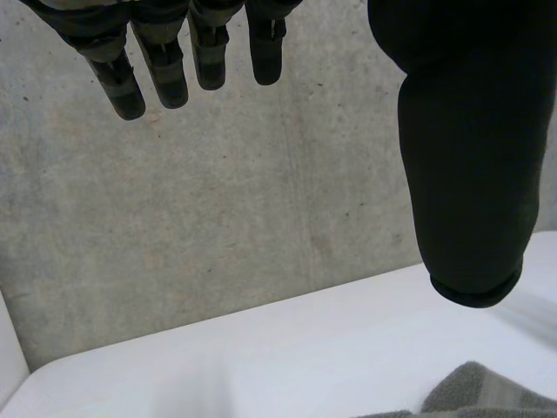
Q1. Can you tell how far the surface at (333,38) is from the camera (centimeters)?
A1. 66.8

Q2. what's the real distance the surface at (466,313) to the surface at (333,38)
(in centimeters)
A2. 56.9

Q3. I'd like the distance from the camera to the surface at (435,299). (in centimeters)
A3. 65.0

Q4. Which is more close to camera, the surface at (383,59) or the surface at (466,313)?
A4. surface at (466,313)

